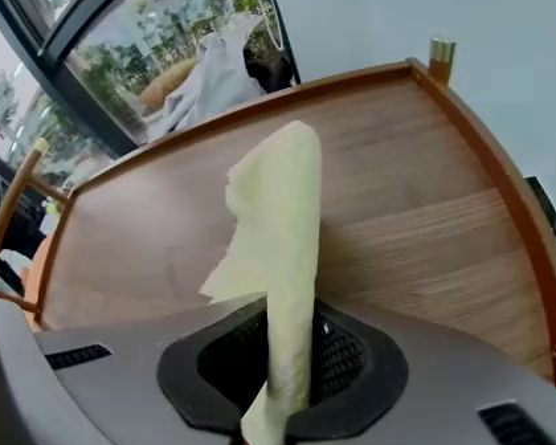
Input: Determine whether the point at 301,70 is located at a distance greater than 15 centimeters from the camera. (yes/no)
Output: yes
Input: Estimate the camera's range to the point at 290,147.
Output: approx. 9.4 centimeters
Input: Depth order question: does the point at 462,276 come after the table at 424,208 going away from the camera? (yes/no)
Output: no
Input: Which one's nearer, the point at 228,103 or the yellow cloth at 281,228?
Output: the yellow cloth at 281,228
Input: What's the range from the camera to the point at 170,201?
Output: approx. 19.5 centimeters
Input: depth of the point at 363,232
Output: approx. 11.5 centimeters
Input: camera to the point at 221,239 distance pls
Output: approx. 15.2 centimeters
